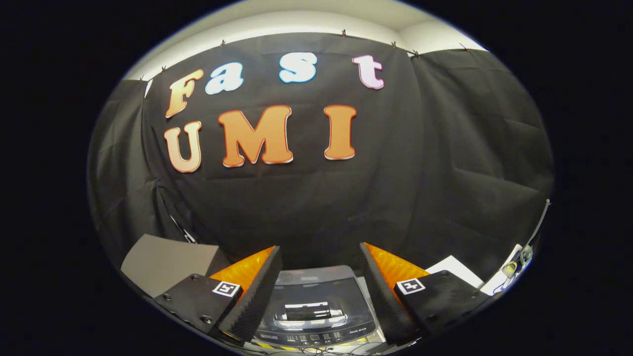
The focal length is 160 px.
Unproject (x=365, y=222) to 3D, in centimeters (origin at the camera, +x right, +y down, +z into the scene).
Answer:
(28.1, 27.2, 95.7)

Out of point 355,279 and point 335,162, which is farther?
point 335,162

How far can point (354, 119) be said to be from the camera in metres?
0.770

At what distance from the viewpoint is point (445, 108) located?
612 mm

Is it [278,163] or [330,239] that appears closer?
[278,163]

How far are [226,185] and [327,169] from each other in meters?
0.564

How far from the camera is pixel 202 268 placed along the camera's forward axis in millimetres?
264

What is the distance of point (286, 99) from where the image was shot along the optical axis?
2.293 feet

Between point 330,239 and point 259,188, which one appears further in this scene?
point 330,239

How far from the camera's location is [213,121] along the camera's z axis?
0.676 meters

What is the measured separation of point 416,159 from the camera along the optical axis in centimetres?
85.4

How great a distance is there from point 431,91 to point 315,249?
1.382m

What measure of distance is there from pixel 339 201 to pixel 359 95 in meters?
0.690

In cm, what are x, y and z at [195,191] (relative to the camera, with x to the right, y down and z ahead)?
(-77.3, 4.6, 78.6)

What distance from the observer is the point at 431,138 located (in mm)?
758

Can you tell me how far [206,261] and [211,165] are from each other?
0.649 m

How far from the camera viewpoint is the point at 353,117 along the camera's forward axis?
0.768 m

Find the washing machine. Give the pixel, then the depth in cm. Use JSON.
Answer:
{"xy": [316, 306], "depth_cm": 37.5}
